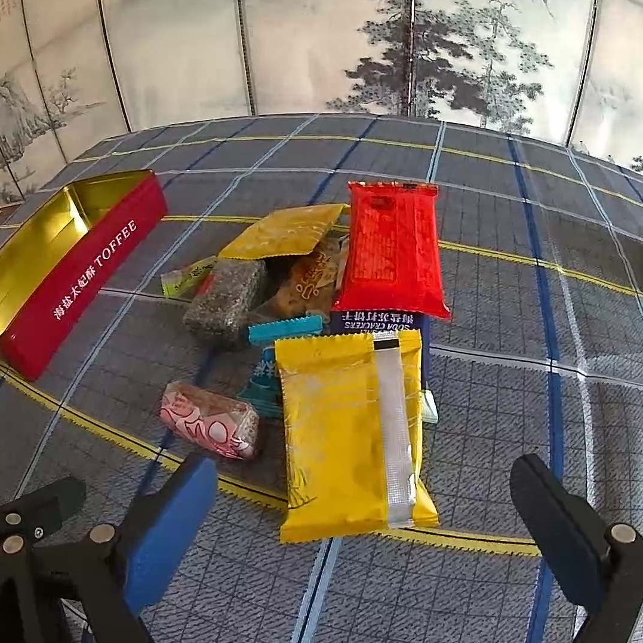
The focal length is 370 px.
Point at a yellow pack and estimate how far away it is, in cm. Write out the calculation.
Pixel: (340, 461)
Endpoints: (286, 440), (421, 430)
Span in pixels = √((421 − 286)² + (440 − 430)²) = 135 px
Real span ≈ 6.1 cm
Distance from the camera = focal length × real span / span in pixels = 370 × 6.1 / 135 = 16.7 cm
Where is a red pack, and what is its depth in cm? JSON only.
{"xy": [393, 270], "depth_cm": 19.7}
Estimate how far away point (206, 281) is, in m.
0.222
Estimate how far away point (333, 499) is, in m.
0.149
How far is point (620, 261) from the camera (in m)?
0.282
